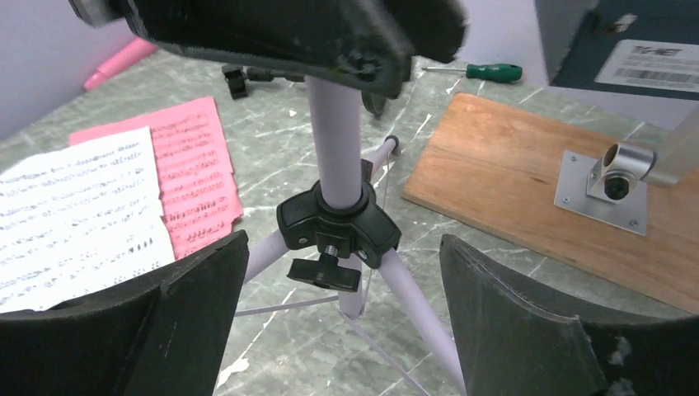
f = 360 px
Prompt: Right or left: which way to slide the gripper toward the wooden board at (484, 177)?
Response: That's right.

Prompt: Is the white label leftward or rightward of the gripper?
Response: Right.

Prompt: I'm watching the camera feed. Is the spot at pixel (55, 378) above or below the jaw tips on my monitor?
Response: The spot at pixel (55, 378) appears below the jaw tips in the picture.

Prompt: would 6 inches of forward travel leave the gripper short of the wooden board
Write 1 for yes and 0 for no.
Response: 1

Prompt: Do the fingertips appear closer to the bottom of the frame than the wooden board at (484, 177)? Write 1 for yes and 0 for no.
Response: 1.

